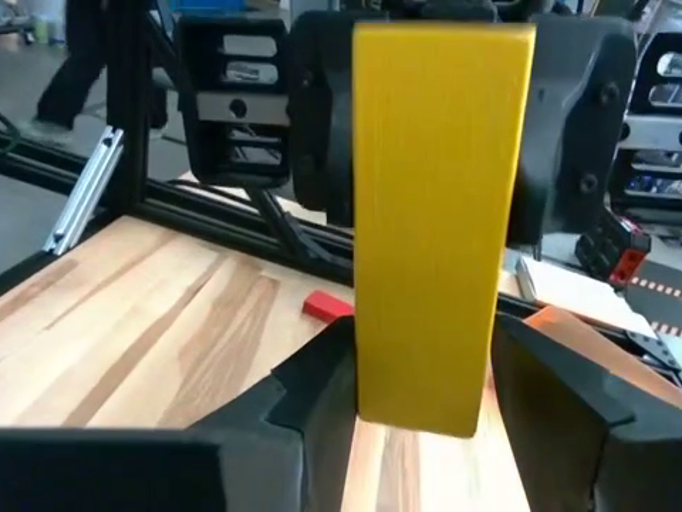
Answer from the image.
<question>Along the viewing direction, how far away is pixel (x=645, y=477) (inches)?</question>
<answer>1.9 in</answer>
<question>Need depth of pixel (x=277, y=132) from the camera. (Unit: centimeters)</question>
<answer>16.7 cm</answer>
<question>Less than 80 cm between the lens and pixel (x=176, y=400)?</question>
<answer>yep</answer>
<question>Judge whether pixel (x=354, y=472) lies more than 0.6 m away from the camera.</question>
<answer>nope</answer>
